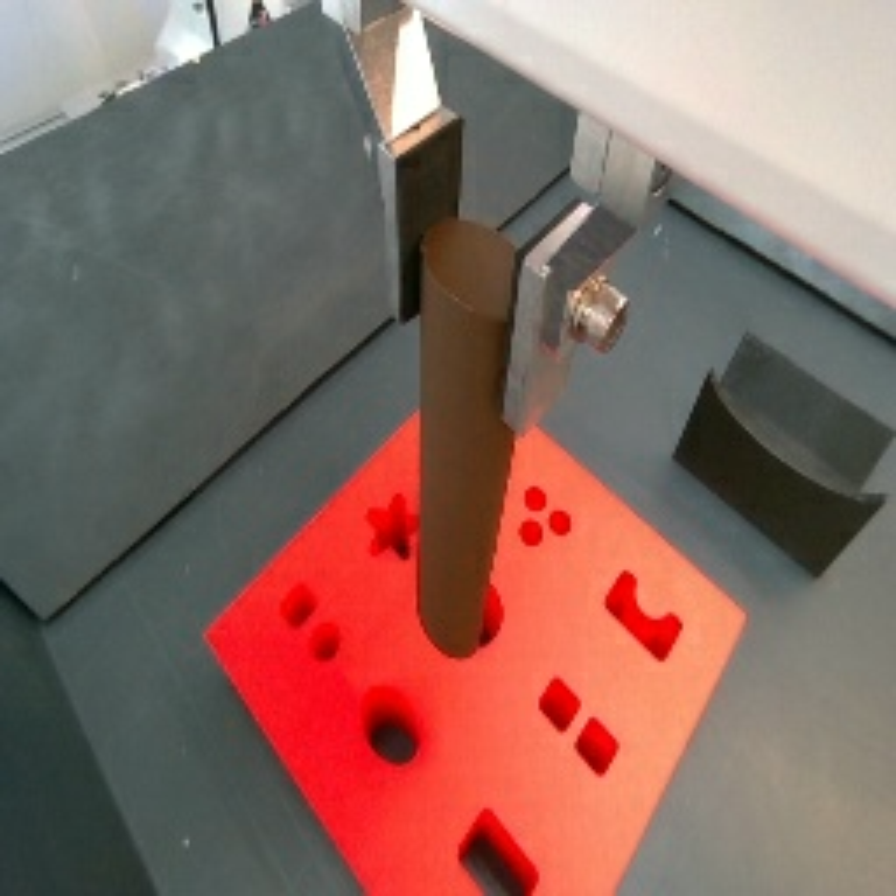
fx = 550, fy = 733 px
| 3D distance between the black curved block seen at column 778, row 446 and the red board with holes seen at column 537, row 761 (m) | 0.298 |
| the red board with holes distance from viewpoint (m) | 0.287 |
